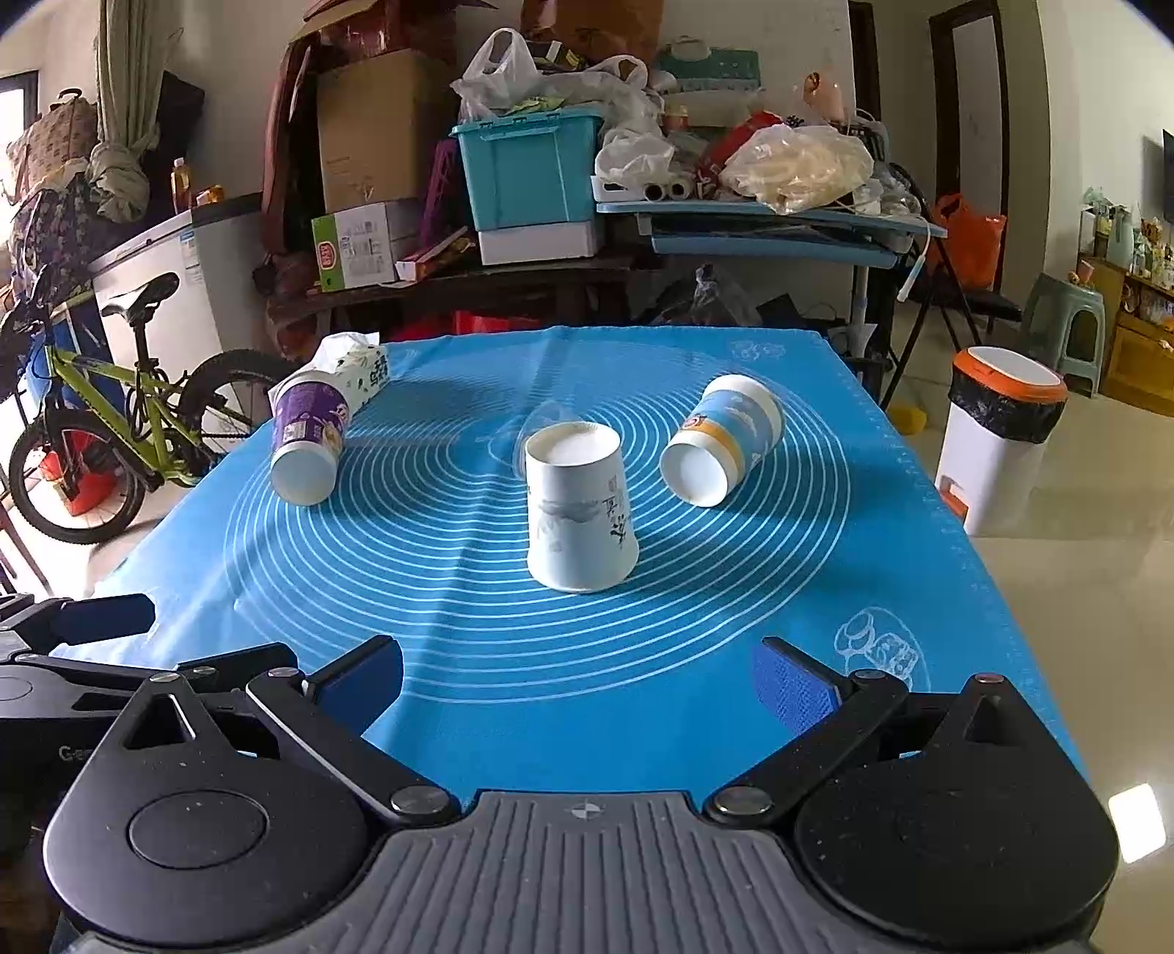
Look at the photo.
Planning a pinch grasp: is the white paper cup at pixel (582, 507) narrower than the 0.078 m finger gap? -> Yes.
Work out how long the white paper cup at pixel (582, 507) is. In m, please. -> 0.091 m.
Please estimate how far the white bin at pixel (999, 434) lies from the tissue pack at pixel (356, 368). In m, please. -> 1.051 m.
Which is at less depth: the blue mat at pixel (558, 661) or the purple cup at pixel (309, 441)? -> The blue mat.
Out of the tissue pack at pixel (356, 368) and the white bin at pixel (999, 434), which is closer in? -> The tissue pack.
